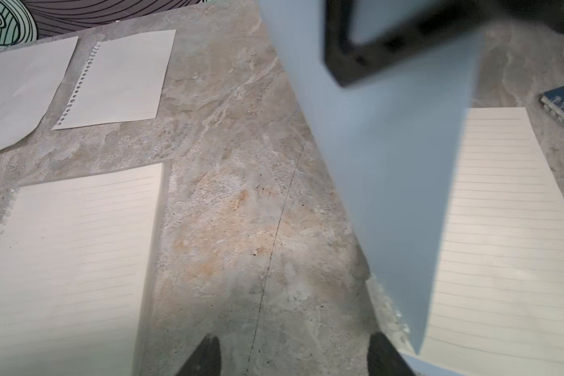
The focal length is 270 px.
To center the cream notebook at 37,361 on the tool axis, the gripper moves 217mm to the left and 139mm down.
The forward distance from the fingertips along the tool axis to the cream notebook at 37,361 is 80mm.
